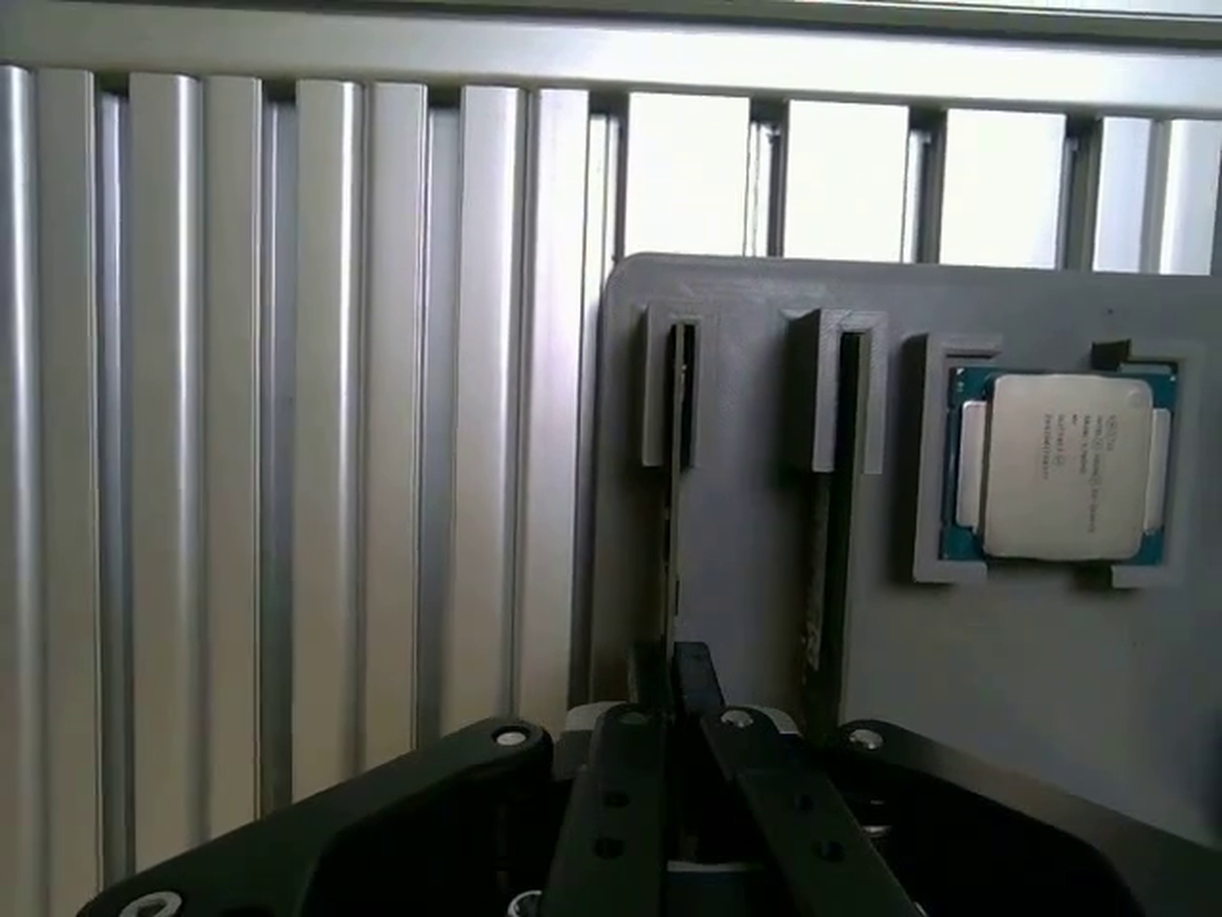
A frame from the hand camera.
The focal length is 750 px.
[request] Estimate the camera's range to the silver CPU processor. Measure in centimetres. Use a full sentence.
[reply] The silver CPU processor lies at roughly 17.0 centimeters from the camera.
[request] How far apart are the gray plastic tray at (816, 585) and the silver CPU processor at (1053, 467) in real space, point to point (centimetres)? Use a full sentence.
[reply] Measured in 3D, the distance from the gray plastic tray at (816, 585) to the silver CPU processor at (1053, 467) is 6.0 centimeters.
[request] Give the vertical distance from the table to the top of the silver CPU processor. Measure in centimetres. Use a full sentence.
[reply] Measured up from the table, the highest point of the silver CPU processor is at 2.2 centimeters.
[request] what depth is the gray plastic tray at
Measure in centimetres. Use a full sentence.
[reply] Seen from the camera, the gray plastic tray lies at a depth of 17.3 centimeters.
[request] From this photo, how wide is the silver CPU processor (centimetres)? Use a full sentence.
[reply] Width-wise, the silver CPU processor comes in at 4.9 centimeters.
